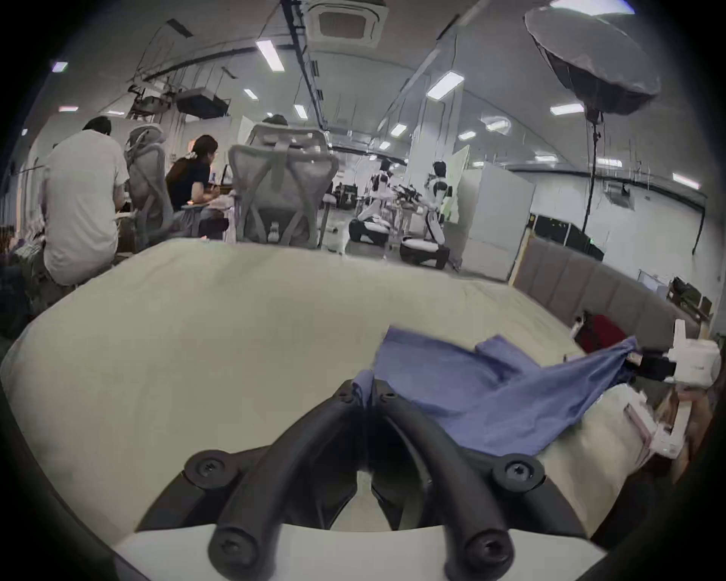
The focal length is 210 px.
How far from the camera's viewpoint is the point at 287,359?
339 mm

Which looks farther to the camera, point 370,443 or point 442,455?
point 370,443

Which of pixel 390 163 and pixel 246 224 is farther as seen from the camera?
pixel 390 163

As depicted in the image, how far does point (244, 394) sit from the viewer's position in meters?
0.252

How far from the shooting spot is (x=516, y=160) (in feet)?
17.742

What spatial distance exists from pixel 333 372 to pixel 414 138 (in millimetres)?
6322

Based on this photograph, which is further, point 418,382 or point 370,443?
point 418,382

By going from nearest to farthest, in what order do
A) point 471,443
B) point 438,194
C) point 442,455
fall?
point 442,455 < point 471,443 < point 438,194

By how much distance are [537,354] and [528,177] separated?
8.460 meters

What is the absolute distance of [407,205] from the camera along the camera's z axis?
3514 millimetres

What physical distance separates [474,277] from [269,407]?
3310 mm

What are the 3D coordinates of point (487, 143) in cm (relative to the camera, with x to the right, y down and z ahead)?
(413.7, -493.8, 528.9)

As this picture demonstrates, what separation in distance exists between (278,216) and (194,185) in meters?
0.731

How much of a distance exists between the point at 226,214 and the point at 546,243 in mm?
2132

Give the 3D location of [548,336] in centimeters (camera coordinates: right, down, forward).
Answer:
(67.2, 16.4, 58.5)

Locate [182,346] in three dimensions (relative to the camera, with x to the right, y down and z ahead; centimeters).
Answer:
(-32.4, 9.8, 28.8)

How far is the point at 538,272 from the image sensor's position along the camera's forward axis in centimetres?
91.9

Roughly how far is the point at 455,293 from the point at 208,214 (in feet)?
5.343

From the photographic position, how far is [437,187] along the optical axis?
8.270 feet

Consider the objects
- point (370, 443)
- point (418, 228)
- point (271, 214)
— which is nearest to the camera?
point (370, 443)

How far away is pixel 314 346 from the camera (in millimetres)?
385

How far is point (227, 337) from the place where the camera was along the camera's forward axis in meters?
0.347

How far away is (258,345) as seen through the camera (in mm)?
351
